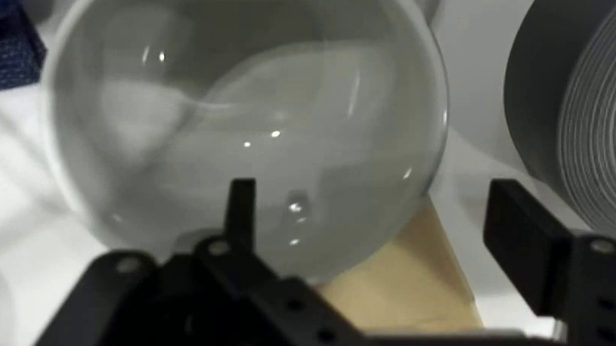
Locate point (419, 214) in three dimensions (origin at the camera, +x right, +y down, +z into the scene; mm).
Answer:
(56, 21, 287)

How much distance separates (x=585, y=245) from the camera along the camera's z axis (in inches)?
5.01

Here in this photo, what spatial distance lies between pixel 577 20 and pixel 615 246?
118 millimetres

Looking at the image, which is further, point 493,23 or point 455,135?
point 455,135

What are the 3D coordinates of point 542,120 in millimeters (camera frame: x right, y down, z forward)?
(94, -22, 231)

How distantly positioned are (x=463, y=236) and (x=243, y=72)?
0.150m

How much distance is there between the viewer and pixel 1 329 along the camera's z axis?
0.950 feet

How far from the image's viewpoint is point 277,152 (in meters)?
0.220

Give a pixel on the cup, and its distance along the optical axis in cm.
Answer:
(233,75), 22.3 cm

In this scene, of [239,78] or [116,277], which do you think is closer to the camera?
[116,277]

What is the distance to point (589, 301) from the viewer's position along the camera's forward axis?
0.327ft

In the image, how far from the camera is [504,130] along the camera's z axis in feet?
0.888

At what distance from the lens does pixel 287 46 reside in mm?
215

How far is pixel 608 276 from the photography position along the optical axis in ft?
0.367

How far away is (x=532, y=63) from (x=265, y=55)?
11.0 centimetres

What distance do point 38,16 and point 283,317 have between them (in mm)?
185

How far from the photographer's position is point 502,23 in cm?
24.5

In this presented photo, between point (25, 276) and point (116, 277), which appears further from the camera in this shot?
point (25, 276)
